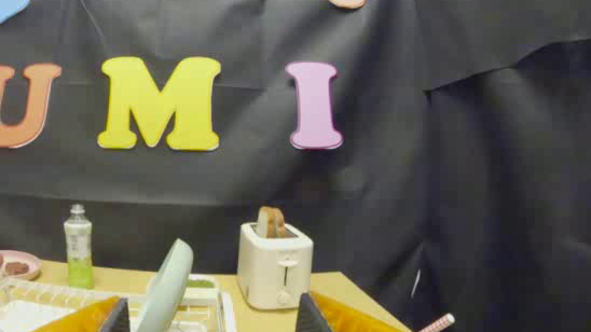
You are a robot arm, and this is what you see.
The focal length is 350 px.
- Estimate how far from the lens the pink dish @ (11, 265) is. Answer in millimetres.
- Depth: 600 millimetres.
- What distance is there between the pink dish @ (11, 265) and the white toaster @ (275, 264) (millimetres)?
- Estimated: 646 millimetres.
- What's the depth of the white toaster @ (275, 264) in this frame (millimetres)?
- I'd say 644 millimetres.
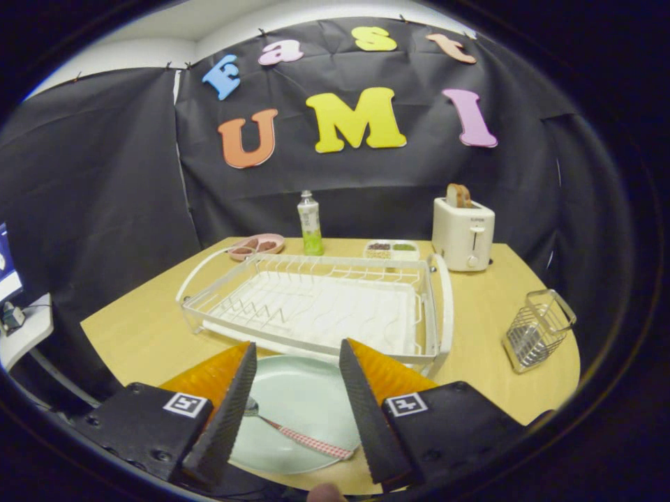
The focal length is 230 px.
- Estimate how far from the lens the green bottle @ (309, 224) is. Answer in millimetres.
- Depth: 642 millimetres.
- What distance is there between the pink divided dish @ (257, 247) and the green bottle @ (309, 224) (millimetres)?
- Estimated: 247 millimetres.
- What's the depth of the pale green plate @ (301, 411) in this frame (millimetres)?
- I'd say 183 millimetres.
